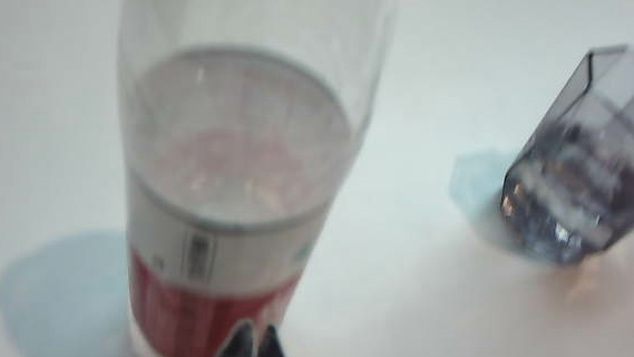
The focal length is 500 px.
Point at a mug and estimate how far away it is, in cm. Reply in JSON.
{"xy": [586, 163], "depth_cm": 25.5}
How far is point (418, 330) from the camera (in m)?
0.257
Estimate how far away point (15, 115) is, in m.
0.285
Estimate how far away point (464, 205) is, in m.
0.318
